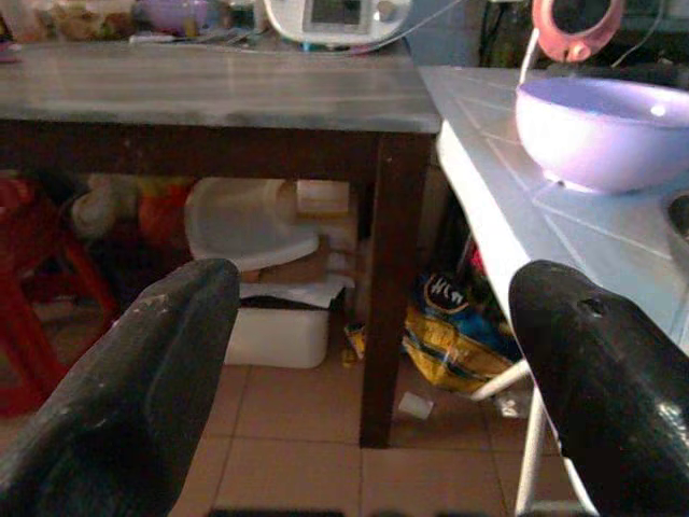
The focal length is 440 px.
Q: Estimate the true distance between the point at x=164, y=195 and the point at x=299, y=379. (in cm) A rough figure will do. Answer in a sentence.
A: The estimated distance from the point at x=299, y=379 to the point at x=164, y=195 is 56 cm.
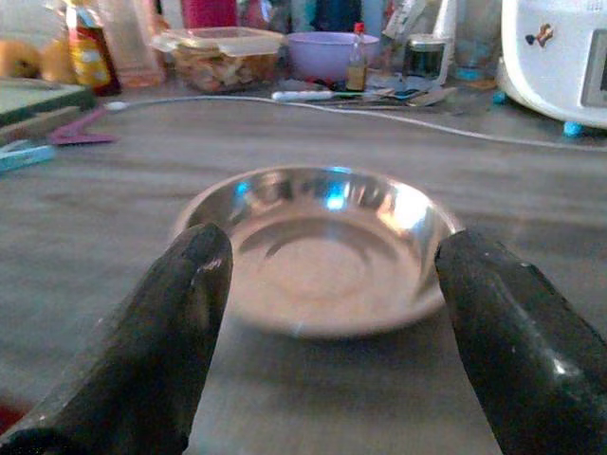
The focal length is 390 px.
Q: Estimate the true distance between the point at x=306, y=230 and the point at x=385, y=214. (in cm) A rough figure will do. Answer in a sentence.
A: The estimated distance from the point at x=385, y=214 to the point at x=306, y=230 is 5 cm.
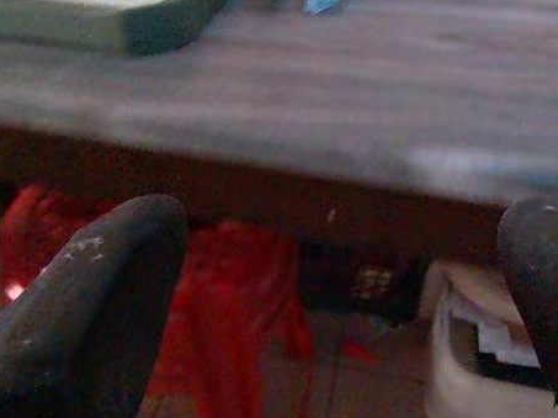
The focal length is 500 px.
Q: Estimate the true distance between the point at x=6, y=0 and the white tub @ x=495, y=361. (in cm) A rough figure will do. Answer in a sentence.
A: The estimated distance from the white tub @ x=495, y=361 to the point at x=6, y=0 is 67 cm.
